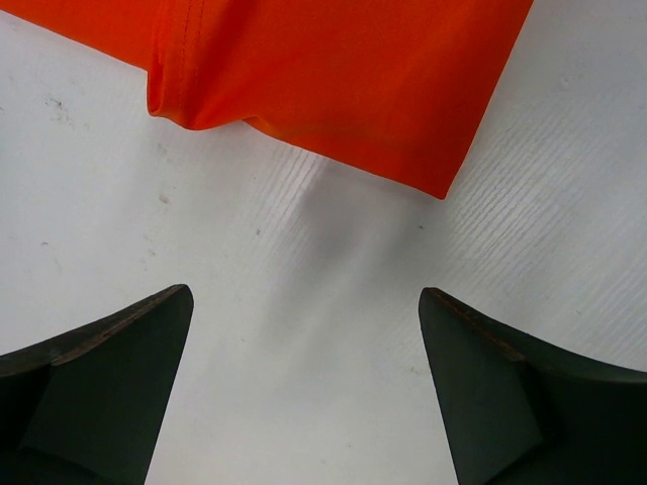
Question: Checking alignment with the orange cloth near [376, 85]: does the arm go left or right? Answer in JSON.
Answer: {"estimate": "right"}

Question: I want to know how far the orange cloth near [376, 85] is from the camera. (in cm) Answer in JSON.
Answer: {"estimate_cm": 18.6}

